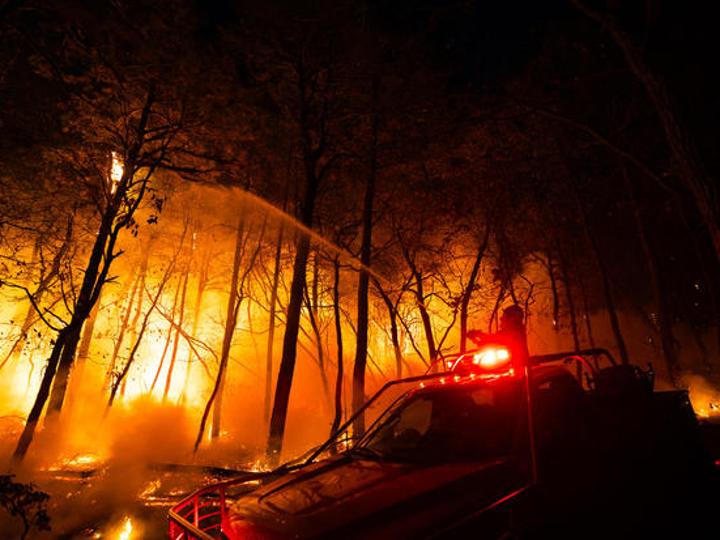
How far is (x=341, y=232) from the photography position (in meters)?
14.7

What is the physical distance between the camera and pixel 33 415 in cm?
921

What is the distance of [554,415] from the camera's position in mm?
3351

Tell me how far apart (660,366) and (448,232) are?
18154mm

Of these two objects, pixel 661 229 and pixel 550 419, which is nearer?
pixel 550 419

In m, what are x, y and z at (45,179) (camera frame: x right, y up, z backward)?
(-9.35, 2.68, -11.53)

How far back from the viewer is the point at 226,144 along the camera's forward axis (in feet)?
35.6

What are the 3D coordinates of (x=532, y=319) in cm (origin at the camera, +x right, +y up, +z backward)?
(1224, -351, -2774)

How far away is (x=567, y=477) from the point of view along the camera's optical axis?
304 cm

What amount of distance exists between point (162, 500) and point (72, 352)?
16.0 feet

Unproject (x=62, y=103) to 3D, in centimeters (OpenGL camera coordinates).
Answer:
(-739, 412, -964)

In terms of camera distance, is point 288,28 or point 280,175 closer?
point 288,28

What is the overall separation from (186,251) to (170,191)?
5.51 meters

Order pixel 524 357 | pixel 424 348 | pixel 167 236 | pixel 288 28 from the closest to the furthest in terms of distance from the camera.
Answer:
1. pixel 524 357
2. pixel 288 28
3. pixel 167 236
4. pixel 424 348

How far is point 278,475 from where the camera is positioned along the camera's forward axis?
3557 millimetres

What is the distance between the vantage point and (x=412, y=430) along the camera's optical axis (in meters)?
3.91

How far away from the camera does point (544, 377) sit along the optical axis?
3.62 metres

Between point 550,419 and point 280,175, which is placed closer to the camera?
point 550,419

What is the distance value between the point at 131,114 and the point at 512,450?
11.1 metres

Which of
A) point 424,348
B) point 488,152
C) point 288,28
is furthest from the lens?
point 424,348

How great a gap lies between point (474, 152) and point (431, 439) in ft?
46.8

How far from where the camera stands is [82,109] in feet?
31.6

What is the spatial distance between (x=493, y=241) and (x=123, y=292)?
65.2ft
